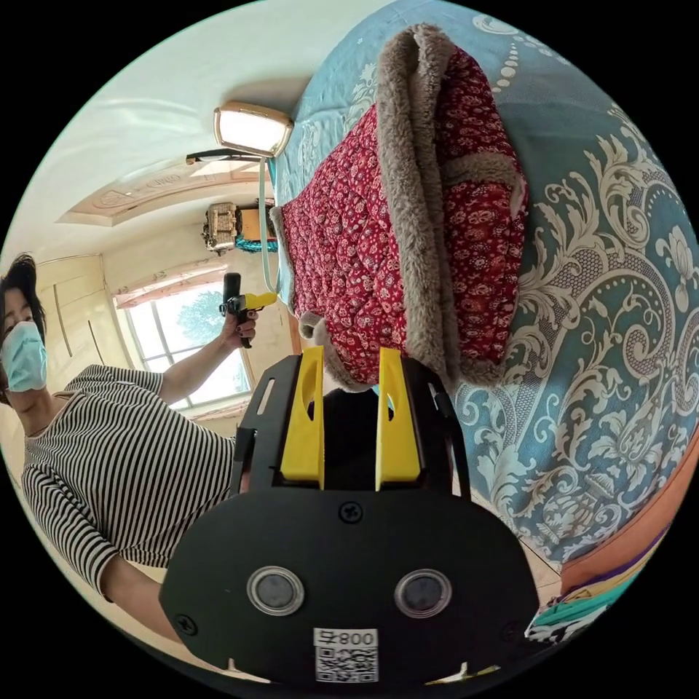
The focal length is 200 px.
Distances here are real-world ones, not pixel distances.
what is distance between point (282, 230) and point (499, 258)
~0.516 meters

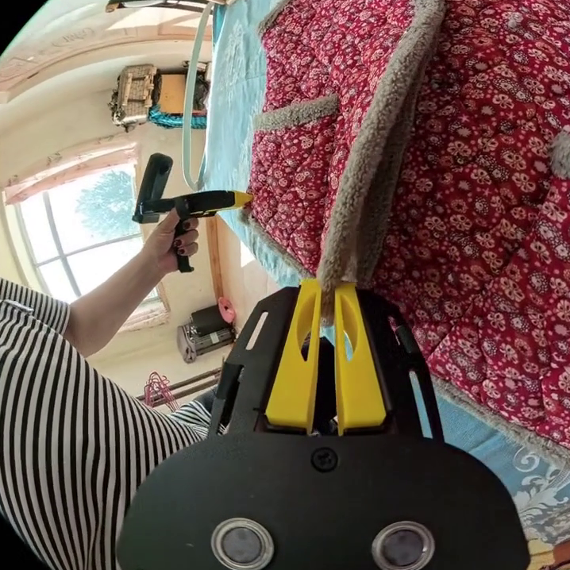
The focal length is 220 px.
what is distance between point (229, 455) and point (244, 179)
~0.526 meters

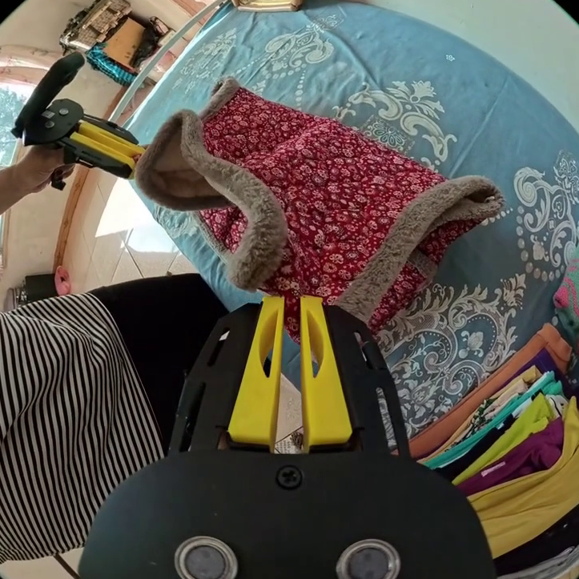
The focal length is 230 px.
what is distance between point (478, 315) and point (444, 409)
~0.197 meters

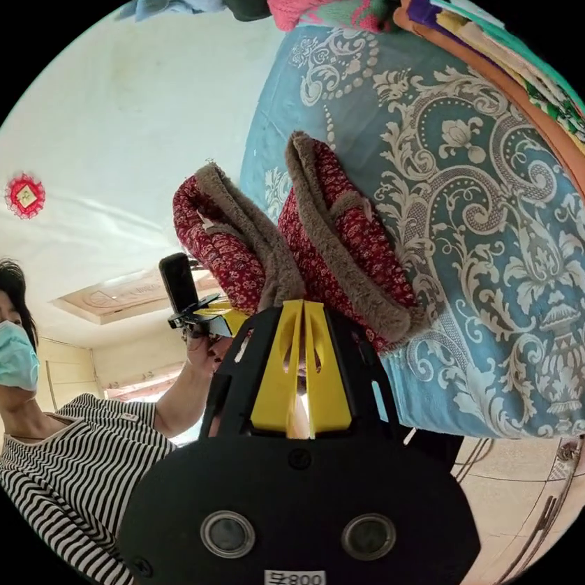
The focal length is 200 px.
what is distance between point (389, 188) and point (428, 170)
~0.059 meters

